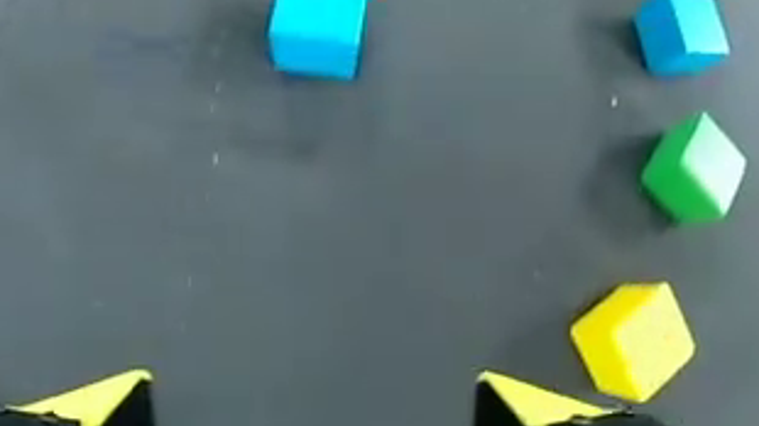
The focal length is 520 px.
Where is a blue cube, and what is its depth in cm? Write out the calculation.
Pixel: (319, 8)
Endpoints: (271, 11), (363, 24)
Apparent size = sqrt((363 - 271)^2 + (24 - 11)^2) = 93 px
True size ≈ 3.1 cm
Depth = focal length * true size / apparent size = 520 * 3.1 / 93 = 17.3 cm
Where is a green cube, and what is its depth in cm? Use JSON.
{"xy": [694, 167], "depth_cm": 15.3}
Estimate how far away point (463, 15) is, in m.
0.197
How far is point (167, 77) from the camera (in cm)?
19.3
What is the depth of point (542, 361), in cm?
17.0
